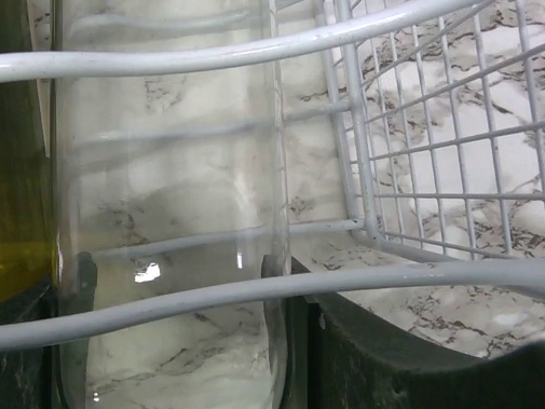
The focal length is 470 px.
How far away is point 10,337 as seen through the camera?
7.6 centimetres

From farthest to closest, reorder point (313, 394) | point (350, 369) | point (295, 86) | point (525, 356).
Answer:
1. point (295, 86)
2. point (313, 394)
3. point (350, 369)
4. point (525, 356)

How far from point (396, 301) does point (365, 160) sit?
0.190ft

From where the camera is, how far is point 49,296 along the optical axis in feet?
0.327

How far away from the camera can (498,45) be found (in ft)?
0.663

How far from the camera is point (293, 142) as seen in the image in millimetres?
188

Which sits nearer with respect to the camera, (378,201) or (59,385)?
(59,385)

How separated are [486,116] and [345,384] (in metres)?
0.158

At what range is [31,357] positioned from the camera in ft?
0.271

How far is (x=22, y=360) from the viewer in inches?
3.07

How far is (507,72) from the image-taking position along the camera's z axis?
0.203m

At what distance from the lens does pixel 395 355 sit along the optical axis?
0.238 feet

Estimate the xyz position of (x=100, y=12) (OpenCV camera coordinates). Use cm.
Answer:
(-6.6, -7.4, 17.1)

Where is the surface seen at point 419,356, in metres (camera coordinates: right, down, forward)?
(0.021, 0.023, 0.073)

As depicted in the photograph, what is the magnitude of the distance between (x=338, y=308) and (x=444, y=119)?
0.126m

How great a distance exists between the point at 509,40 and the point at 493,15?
1.2 centimetres

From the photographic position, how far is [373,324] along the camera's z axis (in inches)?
3.67

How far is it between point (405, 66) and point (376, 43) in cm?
1.5

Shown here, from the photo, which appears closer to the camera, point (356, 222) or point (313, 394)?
point (313, 394)

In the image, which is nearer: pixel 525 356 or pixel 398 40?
pixel 525 356

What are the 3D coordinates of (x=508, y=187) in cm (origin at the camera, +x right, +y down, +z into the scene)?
(9.4, -0.7, 20.4)

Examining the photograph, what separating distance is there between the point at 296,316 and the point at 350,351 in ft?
0.108

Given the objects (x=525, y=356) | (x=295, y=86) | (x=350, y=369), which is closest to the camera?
(x=525, y=356)
